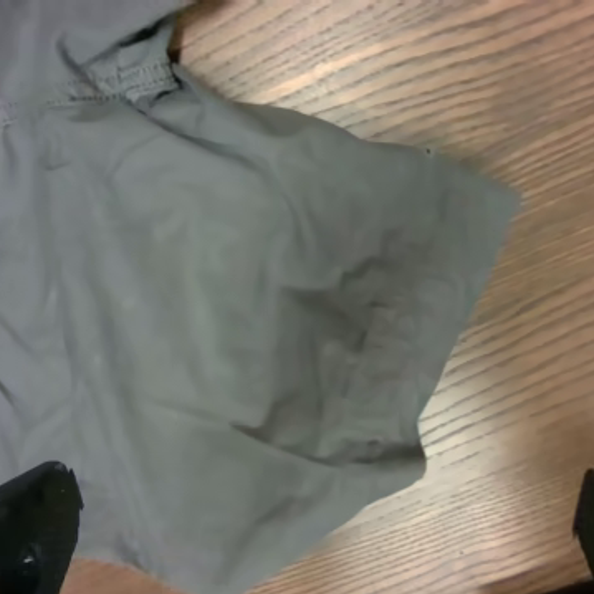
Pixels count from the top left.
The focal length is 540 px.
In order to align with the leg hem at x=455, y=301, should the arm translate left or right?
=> right
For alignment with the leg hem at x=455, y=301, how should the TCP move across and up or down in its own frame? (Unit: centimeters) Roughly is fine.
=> 7 cm right / 6 cm down
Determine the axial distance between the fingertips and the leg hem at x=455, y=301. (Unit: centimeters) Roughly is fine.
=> 22 cm
